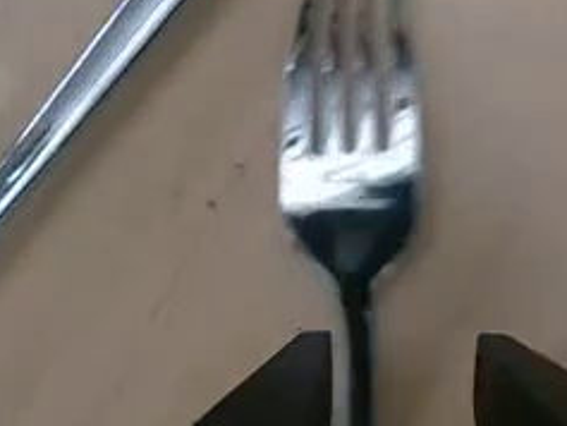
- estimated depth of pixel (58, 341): 13.8 centimetres
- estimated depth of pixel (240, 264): 13.2 centimetres
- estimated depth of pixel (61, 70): 14.4 centimetres
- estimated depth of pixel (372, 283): 12.5 centimetres
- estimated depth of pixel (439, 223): 12.5 centimetres
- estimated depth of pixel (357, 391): 12.4 centimetres
